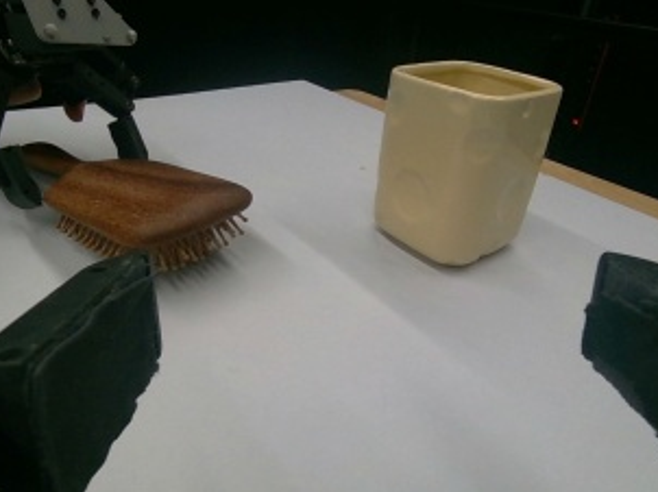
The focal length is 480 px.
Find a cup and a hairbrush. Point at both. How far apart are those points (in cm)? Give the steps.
Cup: pixel (462, 160), depth ≈ 25.7 cm
Hairbrush: pixel (140, 201), depth ≈ 26.6 cm
Gap across the image ≈ 18.0 cm
Depth gap = 26.6 − 25.7 = 0.9 cm
Total distance = √(gap across the image² + depth gap²) = √(18.0² + 0.9²) = 18.0 cm
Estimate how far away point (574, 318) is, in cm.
26.7
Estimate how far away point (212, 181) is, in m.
0.290
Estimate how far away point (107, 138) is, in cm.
45.4
